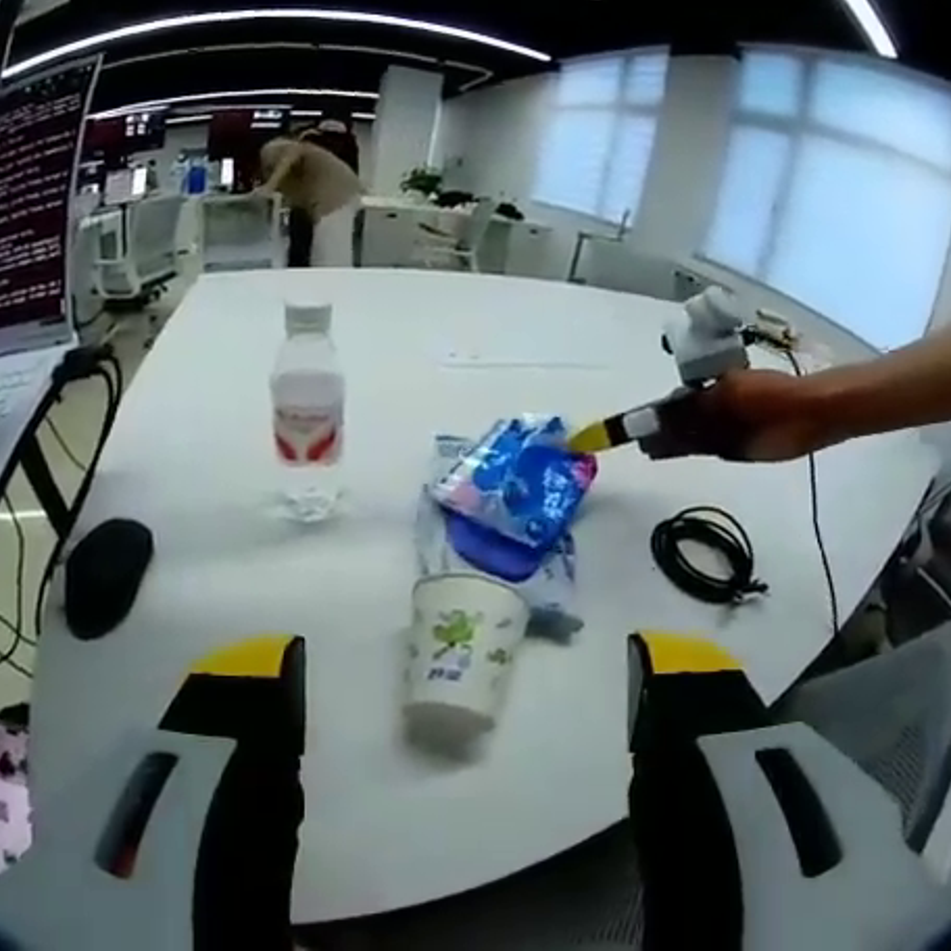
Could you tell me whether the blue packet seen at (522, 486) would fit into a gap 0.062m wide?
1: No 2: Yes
1
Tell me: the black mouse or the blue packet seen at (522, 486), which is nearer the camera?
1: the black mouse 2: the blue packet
1
